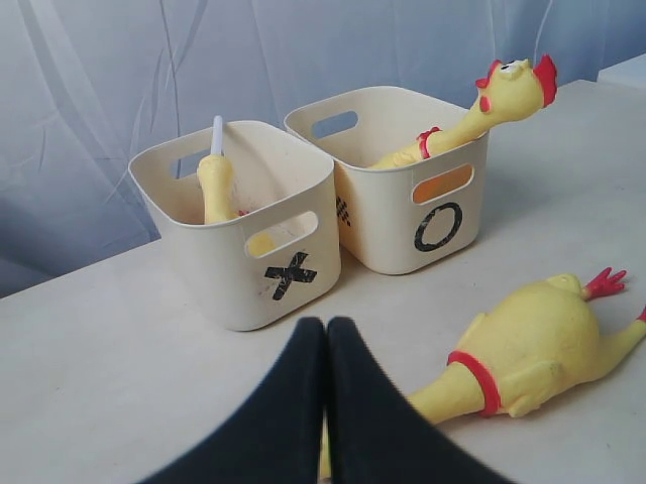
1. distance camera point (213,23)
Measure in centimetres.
76.3 cm
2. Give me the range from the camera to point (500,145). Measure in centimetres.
82.8 cm
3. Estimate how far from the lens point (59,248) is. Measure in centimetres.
83.0 cm
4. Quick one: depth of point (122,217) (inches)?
33.0 in
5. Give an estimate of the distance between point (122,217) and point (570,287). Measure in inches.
27.1 in
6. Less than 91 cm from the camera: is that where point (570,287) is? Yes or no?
yes
